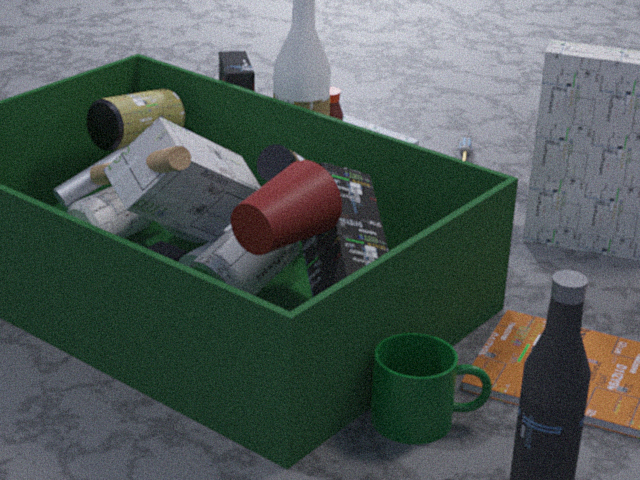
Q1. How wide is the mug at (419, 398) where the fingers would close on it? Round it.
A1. That'd be about 12 cm.

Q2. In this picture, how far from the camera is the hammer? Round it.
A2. Close to 155 cm.

